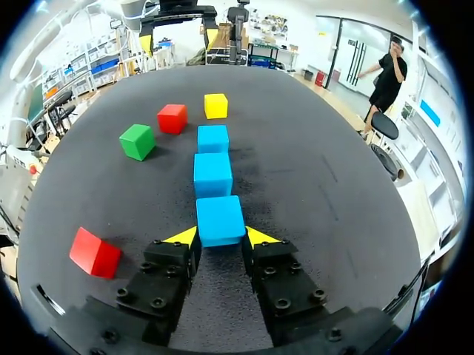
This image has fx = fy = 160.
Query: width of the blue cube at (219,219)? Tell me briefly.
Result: Close to 2.9 cm.
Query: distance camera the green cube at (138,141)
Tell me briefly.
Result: That's 15.0 cm.
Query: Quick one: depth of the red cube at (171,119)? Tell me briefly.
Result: That's 18.3 cm.
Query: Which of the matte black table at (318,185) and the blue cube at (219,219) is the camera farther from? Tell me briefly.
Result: the matte black table
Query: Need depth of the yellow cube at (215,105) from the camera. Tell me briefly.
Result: The yellow cube at (215,105) sits about 21.2 cm away.
